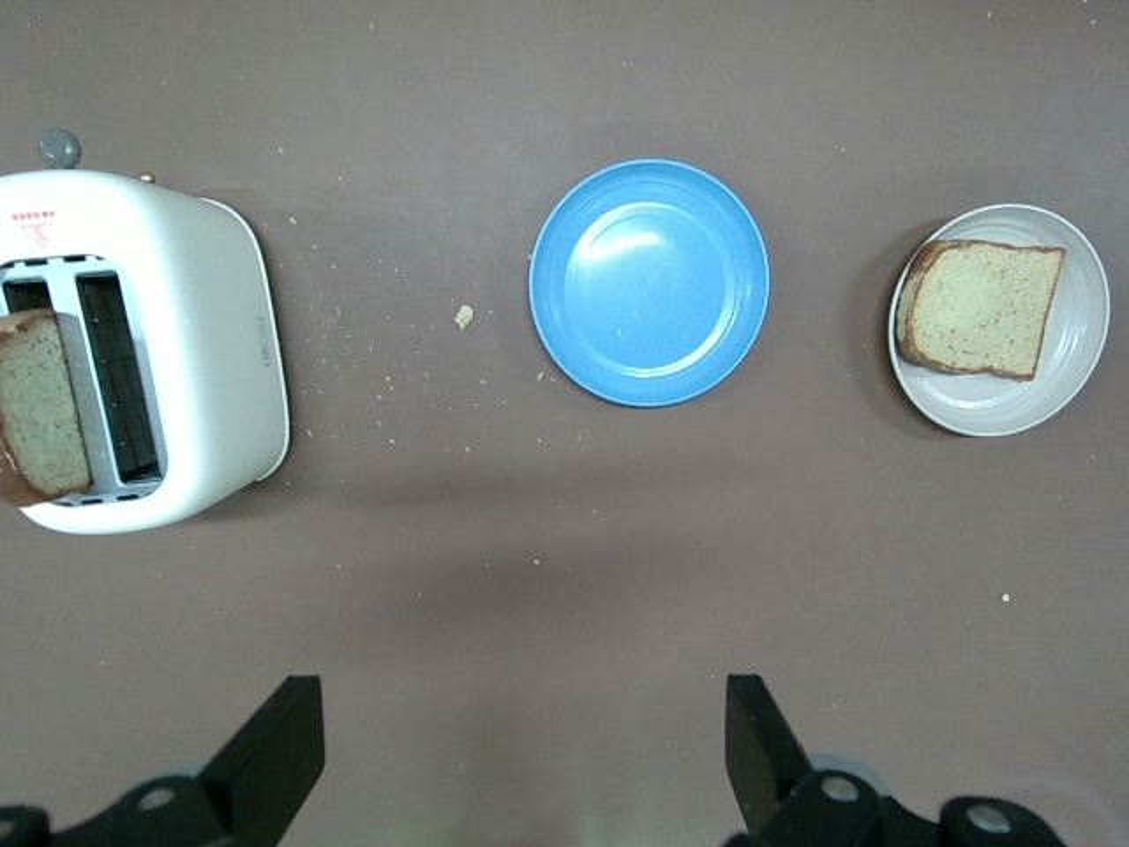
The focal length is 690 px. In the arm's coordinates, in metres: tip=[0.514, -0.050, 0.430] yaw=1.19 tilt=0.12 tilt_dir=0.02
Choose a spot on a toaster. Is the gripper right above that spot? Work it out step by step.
Toaster: at (150, 272)
Spot straight below the gripper: (533, 403)
Gap right in the picture ≈ -0.225 m
Gap up in the picture ≈ 0.109 m
Picture right, in the arm's axes = (cos(yaw), sin(yaw)) = (cos(1.19), sin(1.19)) = (0.372, 0.928)
Picture up, in the arm's axes = (-sin(yaw), cos(yaw)) = (-0.928, 0.372)
Move = gap right × picture right + gap up × picture up = -0.225 × (0.372, 0.928) + 0.109 × (-0.928, 0.372) = (-0.185, -0.168) m
Target = tip + move = (0.514, -0.050) + (-0.185, -0.168) = (0.329, -0.218) m
Distance to move = √((-0.185)² + (-0.168)²) = 0.250 m
Lined up (within 0.02 m)? 0.250 ≥ 0.02, so no
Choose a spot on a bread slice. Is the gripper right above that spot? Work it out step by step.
Bread slice: at (44, 466)
Spot straight below the gripper: (533, 403)
Gap right in the picture ≈ -0.275 m
Gap up in the picture ≈ 0.003 m
Picture right, in the arm's axes = (cos(yaw), sin(yaw)) = (cos(1.19), sin(1.19)) = (0.372, 0.928)
Picture up, in the arm's axes = (-sin(yaw), cos(yaw)) = (-0.928, 0.372)
Move = gap right × picture right + gap up × picture up = -0.275 × (0.372, 0.928) + 0.003 × (-0.928, 0.372) = (-0.105, -0.254) m
Target = tip + move = (0.514, -0.050) + (-0.105, -0.254) = (0.409, -0.304) m
Distance to move = √((-0.105)² + (-0.254)²) = 0.275 m
Lined up (within 0.02 m)? 0.275 ≥ 0.02, so no
